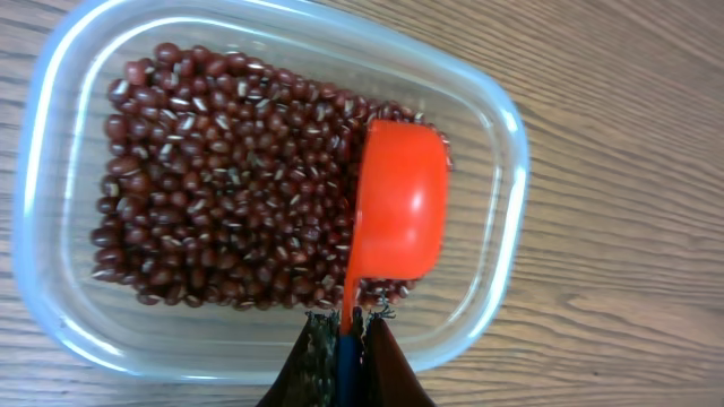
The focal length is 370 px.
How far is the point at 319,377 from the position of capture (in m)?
0.063

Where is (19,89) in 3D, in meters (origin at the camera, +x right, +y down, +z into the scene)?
(-0.132, -0.044, 0.142)

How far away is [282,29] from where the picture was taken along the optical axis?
0.167 m

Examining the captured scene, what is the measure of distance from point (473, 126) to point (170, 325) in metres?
0.192

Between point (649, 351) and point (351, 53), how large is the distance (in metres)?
0.344

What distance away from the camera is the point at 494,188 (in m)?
0.229

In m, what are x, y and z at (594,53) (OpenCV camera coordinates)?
(0.159, -0.100, 0.245)

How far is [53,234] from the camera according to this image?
94 millimetres

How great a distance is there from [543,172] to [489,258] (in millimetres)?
68

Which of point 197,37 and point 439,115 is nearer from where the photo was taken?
point 197,37

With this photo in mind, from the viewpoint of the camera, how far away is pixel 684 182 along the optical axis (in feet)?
0.976

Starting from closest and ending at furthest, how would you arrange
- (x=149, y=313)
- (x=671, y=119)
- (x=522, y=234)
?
(x=149, y=313) < (x=522, y=234) < (x=671, y=119)

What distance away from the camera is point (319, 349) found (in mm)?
71

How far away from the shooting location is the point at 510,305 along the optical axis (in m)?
0.246

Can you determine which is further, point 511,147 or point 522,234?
point 522,234

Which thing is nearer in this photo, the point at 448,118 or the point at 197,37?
the point at 197,37

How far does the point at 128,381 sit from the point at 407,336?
14.5 centimetres

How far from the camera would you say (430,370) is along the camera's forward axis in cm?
22.8

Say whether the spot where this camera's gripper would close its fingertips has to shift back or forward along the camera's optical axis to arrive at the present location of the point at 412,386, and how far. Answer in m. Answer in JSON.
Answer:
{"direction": "back", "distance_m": 0.034}

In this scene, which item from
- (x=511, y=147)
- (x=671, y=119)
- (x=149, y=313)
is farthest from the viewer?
(x=671, y=119)

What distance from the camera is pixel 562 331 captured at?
26.7cm

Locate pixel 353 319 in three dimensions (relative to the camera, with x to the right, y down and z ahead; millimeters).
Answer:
(-1, 28, 86)

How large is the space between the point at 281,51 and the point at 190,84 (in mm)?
54

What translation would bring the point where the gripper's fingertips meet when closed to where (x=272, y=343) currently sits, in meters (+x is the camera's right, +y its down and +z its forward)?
(-0.045, 0.039, 0.095)

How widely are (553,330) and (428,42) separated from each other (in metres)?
0.217

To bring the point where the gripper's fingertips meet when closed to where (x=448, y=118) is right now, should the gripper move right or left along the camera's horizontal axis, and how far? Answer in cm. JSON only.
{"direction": "right", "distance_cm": 5.1}

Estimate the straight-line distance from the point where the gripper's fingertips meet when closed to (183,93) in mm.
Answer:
102
